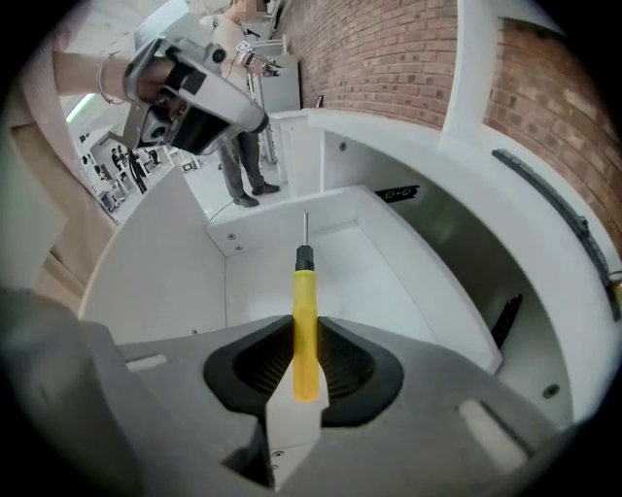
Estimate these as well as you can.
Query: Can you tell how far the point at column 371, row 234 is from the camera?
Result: Roughly 26.9 centimeters.
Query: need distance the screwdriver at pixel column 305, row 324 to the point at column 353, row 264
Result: Estimated: 16.9 centimeters.
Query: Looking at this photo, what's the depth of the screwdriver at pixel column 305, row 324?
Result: 10.1 centimeters or so.
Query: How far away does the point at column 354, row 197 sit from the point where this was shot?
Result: It's roughly 26.9 centimeters from the lens.
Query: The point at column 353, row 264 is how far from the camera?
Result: The depth is 24.8 centimeters.
